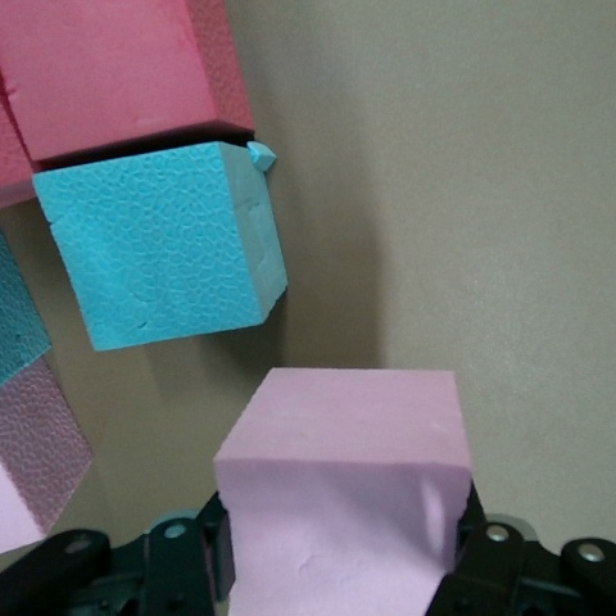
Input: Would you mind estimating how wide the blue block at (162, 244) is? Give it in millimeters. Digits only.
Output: 75
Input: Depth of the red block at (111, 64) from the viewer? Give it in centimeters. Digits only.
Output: 14.2
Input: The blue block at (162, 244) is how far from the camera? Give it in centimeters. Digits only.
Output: 15.6
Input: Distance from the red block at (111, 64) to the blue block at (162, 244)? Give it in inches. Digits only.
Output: 2.1
